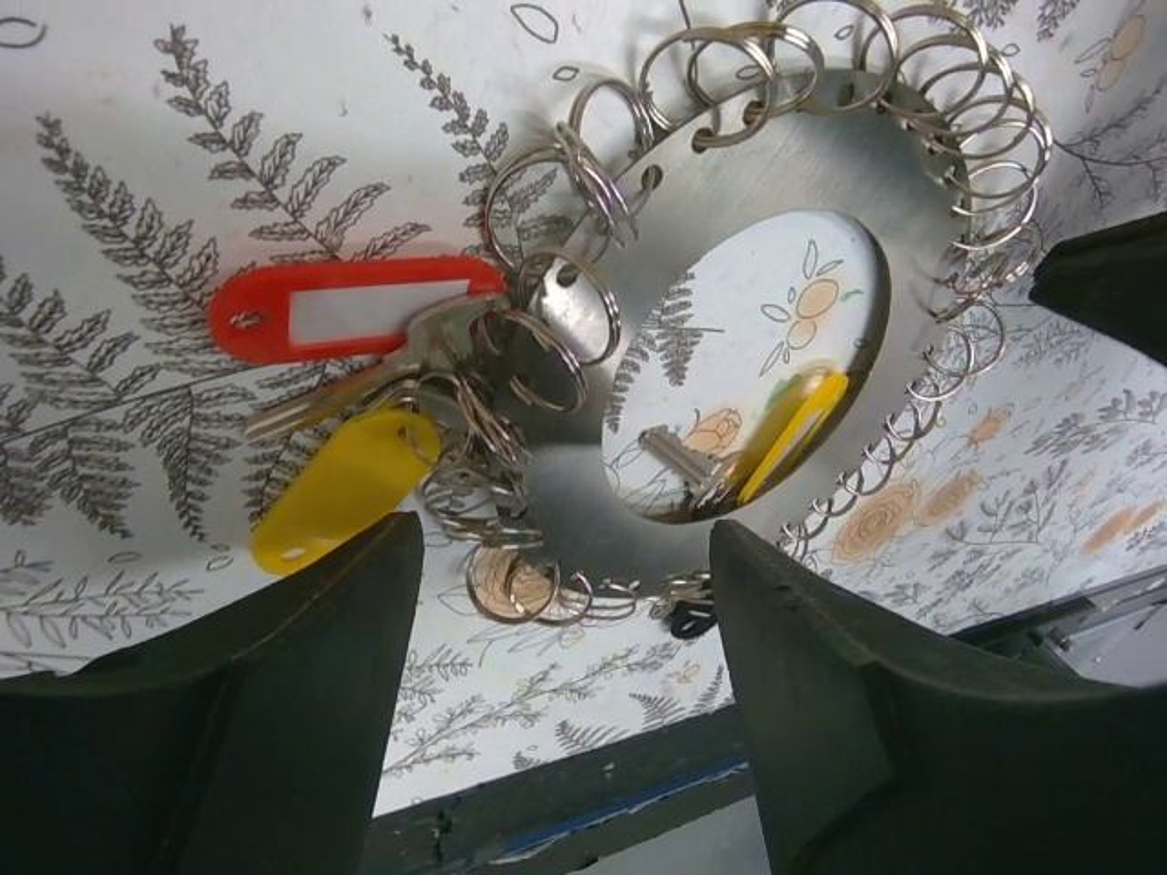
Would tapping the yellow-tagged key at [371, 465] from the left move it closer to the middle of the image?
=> yes
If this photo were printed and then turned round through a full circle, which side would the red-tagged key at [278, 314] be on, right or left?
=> left
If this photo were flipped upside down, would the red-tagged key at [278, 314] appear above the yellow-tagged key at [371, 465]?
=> no
